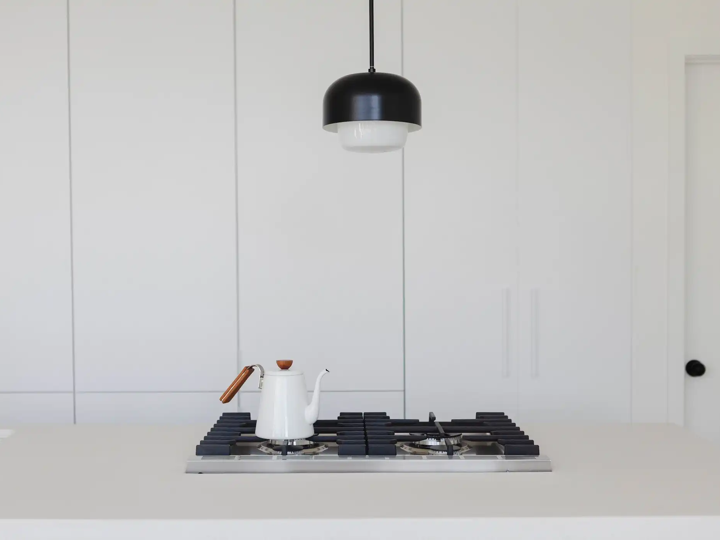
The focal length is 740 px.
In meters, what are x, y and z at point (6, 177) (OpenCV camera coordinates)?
(-1.31, -0.34, 2.75)

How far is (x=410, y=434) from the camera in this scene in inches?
68.1

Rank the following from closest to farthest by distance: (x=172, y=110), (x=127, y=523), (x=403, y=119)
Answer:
(x=127, y=523), (x=403, y=119), (x=172, y=110)

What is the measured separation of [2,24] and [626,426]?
8.31ft

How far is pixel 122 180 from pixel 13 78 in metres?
0.55

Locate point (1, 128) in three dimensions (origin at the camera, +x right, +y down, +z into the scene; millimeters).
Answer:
(-1323, -522, 2748)

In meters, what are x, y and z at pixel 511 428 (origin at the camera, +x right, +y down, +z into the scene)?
(0.36, 0.38, 1.77)

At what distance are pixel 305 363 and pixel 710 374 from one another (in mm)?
1587

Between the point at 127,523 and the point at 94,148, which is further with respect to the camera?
the point at 94,148

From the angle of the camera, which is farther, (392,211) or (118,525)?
(392,211)

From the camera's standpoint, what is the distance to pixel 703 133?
2873 millimetres

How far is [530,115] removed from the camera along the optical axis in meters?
2.75

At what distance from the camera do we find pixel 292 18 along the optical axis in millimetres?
2732

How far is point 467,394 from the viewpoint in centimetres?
276

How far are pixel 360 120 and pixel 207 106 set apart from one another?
50.7 inches

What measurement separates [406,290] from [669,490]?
146 cm

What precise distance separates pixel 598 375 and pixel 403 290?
2.62 feet

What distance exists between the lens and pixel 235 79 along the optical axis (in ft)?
8.98

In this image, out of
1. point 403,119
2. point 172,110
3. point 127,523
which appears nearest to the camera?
point 127,523

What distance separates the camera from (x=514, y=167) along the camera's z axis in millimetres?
2754

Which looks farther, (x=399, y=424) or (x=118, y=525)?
(x=399, y=424)

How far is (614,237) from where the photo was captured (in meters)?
2.76

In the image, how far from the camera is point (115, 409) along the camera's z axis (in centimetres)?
276
